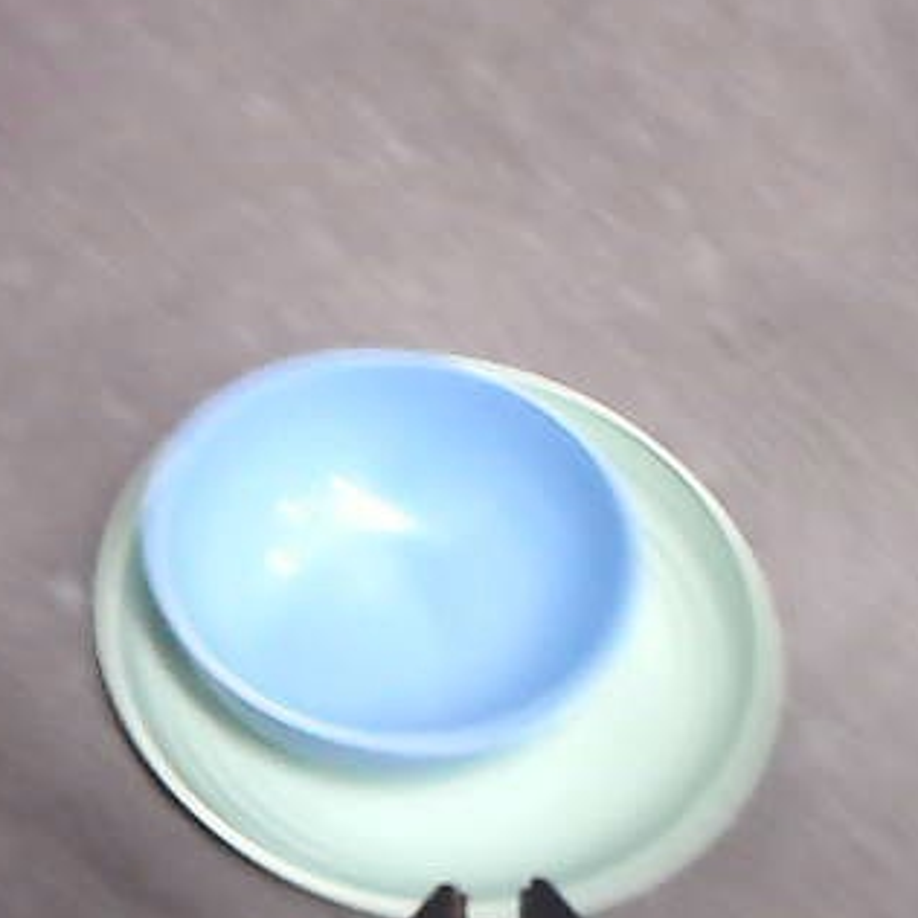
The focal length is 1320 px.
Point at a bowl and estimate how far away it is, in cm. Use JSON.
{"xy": [387, 547], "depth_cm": 42.2}
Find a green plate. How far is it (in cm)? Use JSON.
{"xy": [631, 785], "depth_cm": 39.5}
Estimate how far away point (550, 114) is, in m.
0.588
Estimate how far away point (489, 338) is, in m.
0.499
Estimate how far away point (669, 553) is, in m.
0.440
